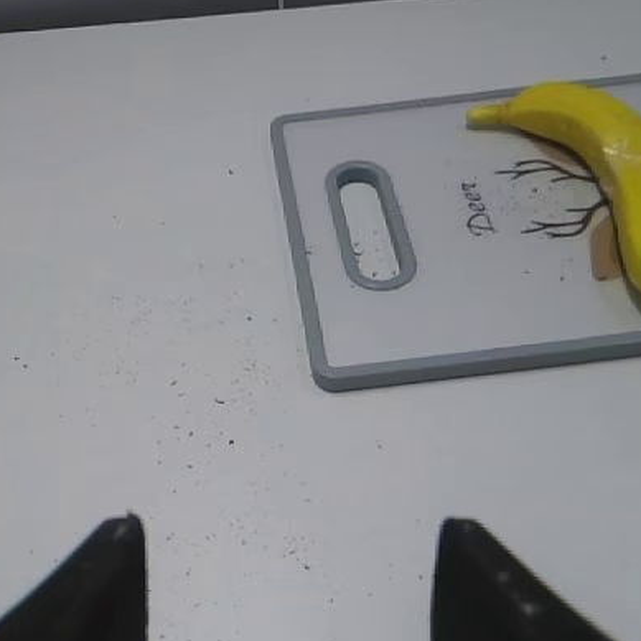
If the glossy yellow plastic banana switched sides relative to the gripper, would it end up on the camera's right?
no
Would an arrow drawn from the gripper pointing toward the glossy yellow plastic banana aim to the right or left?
right
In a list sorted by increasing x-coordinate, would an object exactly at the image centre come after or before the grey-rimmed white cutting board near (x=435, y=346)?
before
